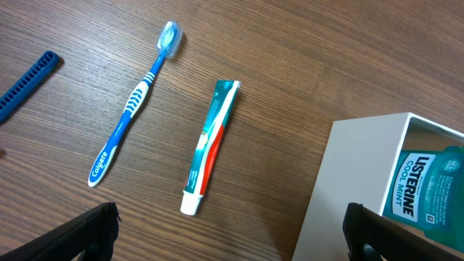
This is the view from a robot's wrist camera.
Length of the toothpaste @ (205, 155)? Roughly 5.6 inches
Width of the toothpaste @ (205, 155) please. Roughly 0.9 inches
From the camera, how far is the toothbrush @ (168, 43)? Roughly 9.2 inches
